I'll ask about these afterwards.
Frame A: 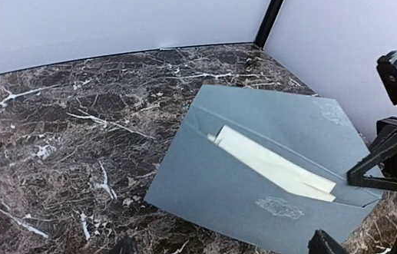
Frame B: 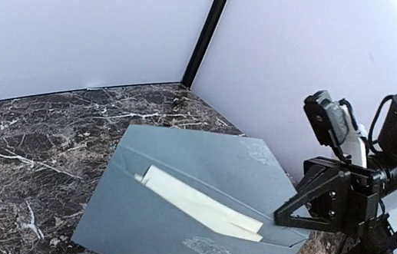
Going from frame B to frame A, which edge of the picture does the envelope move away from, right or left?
left
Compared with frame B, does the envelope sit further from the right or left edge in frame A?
left
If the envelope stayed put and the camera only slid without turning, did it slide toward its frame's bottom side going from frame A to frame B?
no
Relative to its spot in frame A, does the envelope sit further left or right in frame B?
left
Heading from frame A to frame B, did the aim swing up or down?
up
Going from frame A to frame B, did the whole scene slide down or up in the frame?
down
